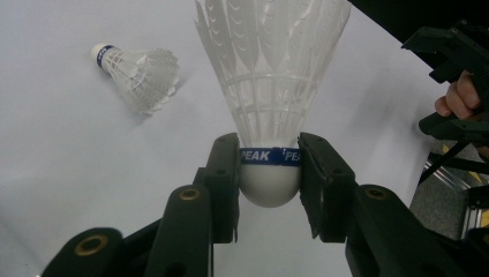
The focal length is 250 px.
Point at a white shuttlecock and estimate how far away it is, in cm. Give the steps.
Location: (143, 70)
Opposite edges: (131, 107), (136, 51)
Apparent size = √((136 - 131)² + (107 - 51)²) = 56 px
Actual size ≈ 4.9 cm
Distance from the camera = focal length × actual size / apparent size = 250 × 4.9 / 56 = 21.9 cm
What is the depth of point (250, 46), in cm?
7.3
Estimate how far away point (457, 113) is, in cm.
27.0
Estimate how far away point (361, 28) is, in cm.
40.4
